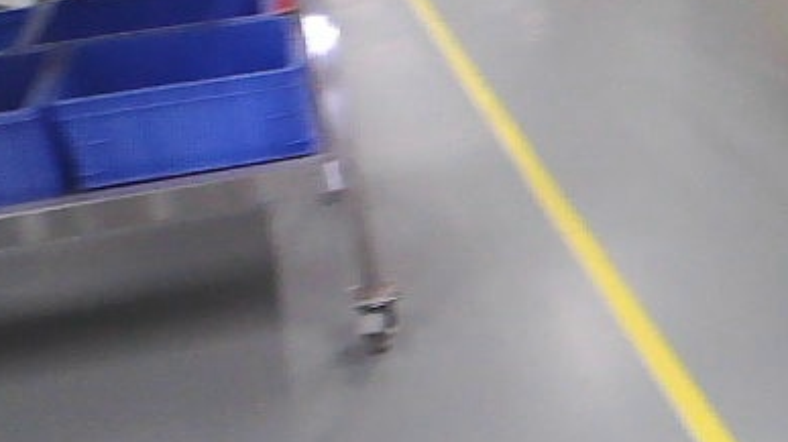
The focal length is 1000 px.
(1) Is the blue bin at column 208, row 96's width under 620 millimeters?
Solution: Yes.
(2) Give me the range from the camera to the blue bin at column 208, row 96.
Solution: 66.4 inches.
